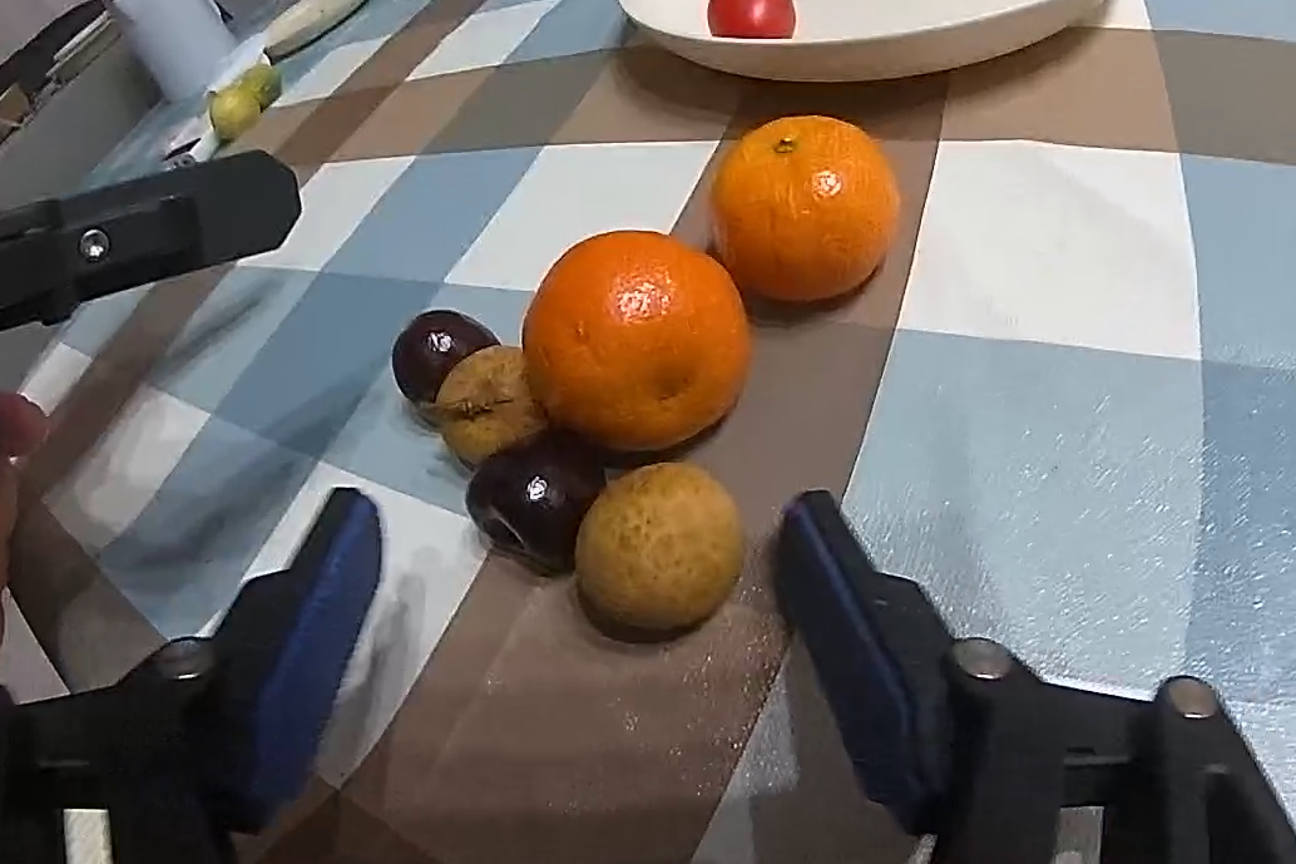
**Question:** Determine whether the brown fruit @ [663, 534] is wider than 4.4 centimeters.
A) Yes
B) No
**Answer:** B) No

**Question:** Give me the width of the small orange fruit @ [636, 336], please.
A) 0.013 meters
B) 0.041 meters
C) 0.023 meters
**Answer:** B) 0.041 meters

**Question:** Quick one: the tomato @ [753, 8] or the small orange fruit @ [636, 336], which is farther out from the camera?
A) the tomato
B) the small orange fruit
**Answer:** A) the tomato

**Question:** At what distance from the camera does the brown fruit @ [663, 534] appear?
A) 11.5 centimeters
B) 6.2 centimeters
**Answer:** A) 11.5 centimeters

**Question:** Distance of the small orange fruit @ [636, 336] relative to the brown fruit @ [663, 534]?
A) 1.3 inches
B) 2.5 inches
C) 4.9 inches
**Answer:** A) 1.3 inches

